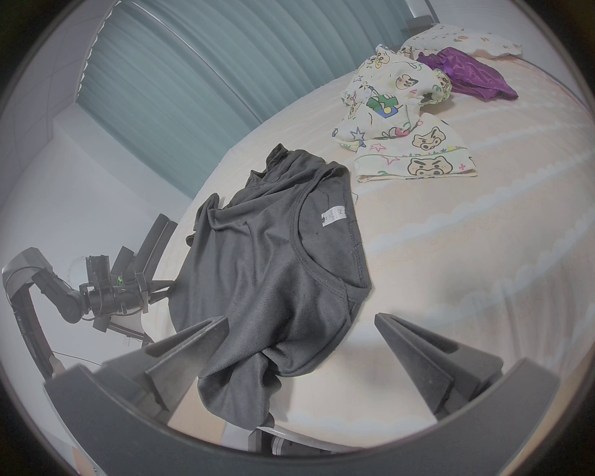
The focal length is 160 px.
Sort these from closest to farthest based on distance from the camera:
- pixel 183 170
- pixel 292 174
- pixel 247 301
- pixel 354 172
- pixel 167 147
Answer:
1. pixel 247 301
2. pixel 354 172
3. pixel 292 174
4. pixel 167 147
5. pixel 183 170

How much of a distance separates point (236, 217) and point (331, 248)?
9.08 inches

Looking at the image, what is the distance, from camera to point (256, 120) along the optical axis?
131.5 centimetres

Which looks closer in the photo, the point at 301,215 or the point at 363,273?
the point at 363,273

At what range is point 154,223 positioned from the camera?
1.688m

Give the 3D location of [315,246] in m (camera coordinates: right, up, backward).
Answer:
(0.020, -0.009, -0.174)

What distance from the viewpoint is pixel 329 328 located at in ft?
0.388

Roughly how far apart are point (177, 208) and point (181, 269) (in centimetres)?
225.0

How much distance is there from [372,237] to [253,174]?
307mm

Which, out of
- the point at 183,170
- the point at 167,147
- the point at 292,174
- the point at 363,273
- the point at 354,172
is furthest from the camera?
the point at 183,170

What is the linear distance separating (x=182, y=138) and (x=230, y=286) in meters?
2.091

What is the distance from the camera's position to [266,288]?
0.167m

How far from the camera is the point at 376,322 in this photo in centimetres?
9.1

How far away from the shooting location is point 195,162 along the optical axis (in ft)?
5.578

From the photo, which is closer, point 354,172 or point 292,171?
point 354,172

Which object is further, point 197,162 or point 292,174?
point 197,162

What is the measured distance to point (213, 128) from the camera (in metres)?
1.362

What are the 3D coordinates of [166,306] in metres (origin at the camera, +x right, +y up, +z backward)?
(-0.376, -0.195, -0.365)

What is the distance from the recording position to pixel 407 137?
0.181m

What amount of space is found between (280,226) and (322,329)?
0.145 meters

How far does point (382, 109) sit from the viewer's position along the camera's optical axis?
18.2 centimetres

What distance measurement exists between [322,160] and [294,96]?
1.412 meters

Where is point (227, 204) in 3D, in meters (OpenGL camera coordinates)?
(-0.181, 0.088, -0.397)
